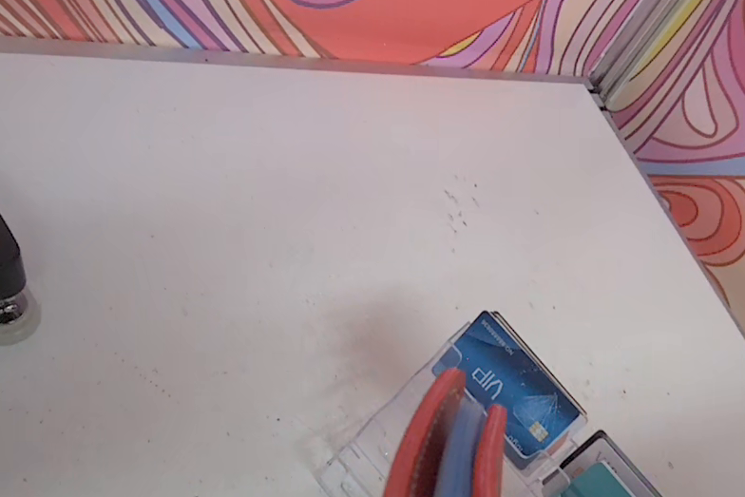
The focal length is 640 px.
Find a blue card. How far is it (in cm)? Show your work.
Location: (506, 376)
Opposite edges: (459, 337), (555, 444)
Size in the image = √((555 - 459)² + (444 - 337)²) = 144 px
Physical size ≈ 8.7 cm
Depth = focal length · physical size / size in the image = 640 · 8.7 / 144 = 38.7 cm
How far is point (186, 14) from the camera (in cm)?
56.6
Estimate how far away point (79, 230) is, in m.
0.435
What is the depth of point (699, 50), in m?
0.787
